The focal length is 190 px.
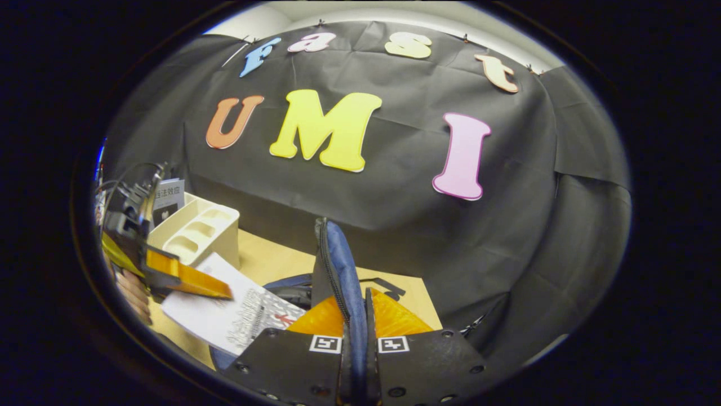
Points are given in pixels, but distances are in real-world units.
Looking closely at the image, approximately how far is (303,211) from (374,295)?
0.488 m

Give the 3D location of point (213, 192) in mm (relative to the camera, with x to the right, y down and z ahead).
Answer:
(-630, -137, 624)

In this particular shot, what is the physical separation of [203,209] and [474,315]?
109.6 cm

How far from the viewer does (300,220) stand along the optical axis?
58.2 centimetres

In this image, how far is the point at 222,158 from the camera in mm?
592

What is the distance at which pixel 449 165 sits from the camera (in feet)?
1.452

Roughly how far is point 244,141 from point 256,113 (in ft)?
0.481

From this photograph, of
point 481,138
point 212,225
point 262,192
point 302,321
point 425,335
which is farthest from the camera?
point 262,192

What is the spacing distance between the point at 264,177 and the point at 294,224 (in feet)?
0.728

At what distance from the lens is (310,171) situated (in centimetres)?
55.4

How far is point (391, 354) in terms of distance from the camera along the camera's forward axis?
5.3 cm

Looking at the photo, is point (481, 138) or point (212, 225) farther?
point (481, 138)

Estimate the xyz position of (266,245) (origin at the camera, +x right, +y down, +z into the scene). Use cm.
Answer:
(-33.0, 10.5, 61.5)

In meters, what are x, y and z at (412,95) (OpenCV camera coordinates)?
(0.177, -0.450, 0.446)

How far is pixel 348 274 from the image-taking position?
0.409 feet

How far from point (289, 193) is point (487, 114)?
28.30 inches

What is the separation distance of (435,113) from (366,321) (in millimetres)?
607

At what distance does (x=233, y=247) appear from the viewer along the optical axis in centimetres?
38.2

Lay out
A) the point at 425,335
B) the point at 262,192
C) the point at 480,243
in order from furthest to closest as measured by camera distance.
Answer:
the point at 262,192, the point at 480,243, the point at 425,335

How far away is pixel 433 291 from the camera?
24.03 inches

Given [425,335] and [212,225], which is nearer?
[425,335]

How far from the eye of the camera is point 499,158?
0.406m
